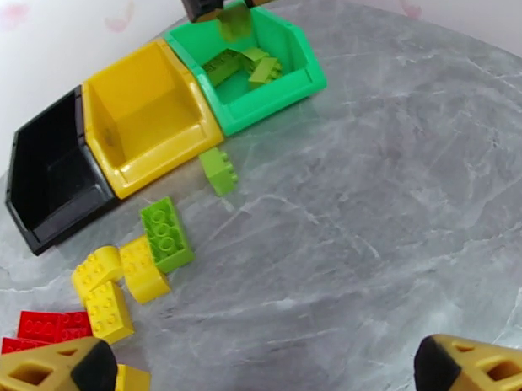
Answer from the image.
Pushing it away from the image centre, which direction does the yellow lego near [146, 284] go: right or left?
a: right b: left
Answer: b
Seen from the wrist camera, if the arm fetches the long green lego near [169, 247] and brings it back to the gripper's starting point, is the trip back a move to the left?
a: no b: yes
Answer: a
If y coordinates were measured upward from the bottom edge of the photo, which of the yellow lego near [146, 284] or the yellow brick near [132, 385] would have the smaller y?
a: the yellow lego b: the yellow brick
Answer: b
